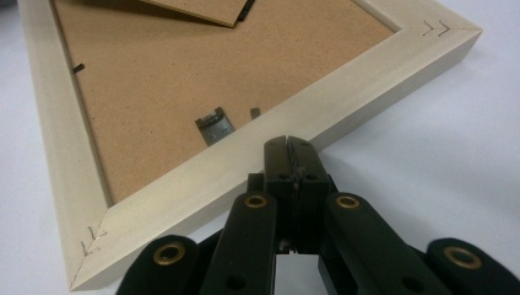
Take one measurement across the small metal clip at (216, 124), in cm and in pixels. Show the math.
Physical size ≈ 1.5 cm
Edges: (201, 133), (227, 118)
Size in pixels = √((227 - 201)² + (133 - 118)²) = 30 px
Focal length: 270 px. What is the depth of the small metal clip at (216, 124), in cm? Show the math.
Depth = focal length × physical size / size in pixels = 270 × 1.5 / 30 = 13.5 cm
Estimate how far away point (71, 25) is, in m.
0.206
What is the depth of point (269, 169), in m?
0.082
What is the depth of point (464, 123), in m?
0.118
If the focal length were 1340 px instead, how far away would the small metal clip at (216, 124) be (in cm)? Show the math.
Depth = focal length × physical size / size in pixels = 1340 × 1.5 / 30 = 67.0 cm
